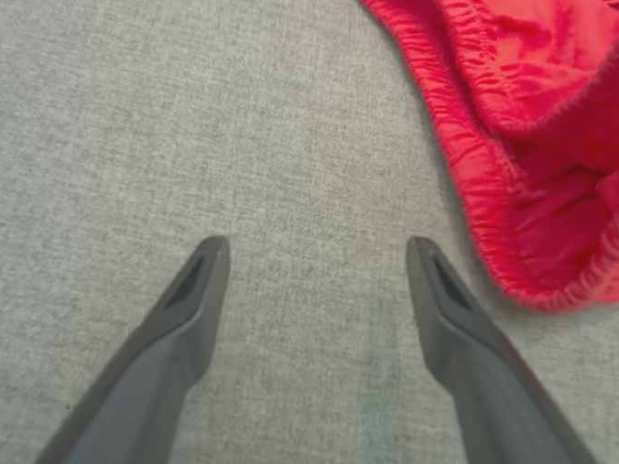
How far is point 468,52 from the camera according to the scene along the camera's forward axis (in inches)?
5.80

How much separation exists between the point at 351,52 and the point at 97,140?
0.298ft

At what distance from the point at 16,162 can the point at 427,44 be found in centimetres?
13.5

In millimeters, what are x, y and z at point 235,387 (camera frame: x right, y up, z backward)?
(-17, -36, -104)

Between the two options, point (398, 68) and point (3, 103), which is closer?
point (3, 103)

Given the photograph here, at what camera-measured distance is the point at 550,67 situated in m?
0.151

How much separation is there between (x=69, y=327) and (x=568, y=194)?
0.453 feet

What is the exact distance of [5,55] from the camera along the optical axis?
0.126 m

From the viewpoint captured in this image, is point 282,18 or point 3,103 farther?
point 282,18

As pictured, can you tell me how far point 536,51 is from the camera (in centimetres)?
15.9

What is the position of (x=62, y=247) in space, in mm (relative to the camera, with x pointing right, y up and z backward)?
(-59, -4, -107)

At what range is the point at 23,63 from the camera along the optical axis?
12.6 cm

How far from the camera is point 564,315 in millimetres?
128

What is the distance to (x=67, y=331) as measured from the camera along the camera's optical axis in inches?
3.95

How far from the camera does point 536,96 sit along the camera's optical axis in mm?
143

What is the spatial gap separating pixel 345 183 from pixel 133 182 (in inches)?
2.33

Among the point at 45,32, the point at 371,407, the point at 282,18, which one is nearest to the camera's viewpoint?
the point at 371,407

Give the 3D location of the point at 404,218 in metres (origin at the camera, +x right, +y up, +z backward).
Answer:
(0.028, 0.004, -0.131)

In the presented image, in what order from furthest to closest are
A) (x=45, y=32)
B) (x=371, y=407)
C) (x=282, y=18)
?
(x=282, y=18) → (x=45, y=32) → (x=371, y=407)

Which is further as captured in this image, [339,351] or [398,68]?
[398,68]

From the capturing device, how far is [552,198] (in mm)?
131

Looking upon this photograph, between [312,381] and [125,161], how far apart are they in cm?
7.6

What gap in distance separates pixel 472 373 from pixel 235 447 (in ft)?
0.186
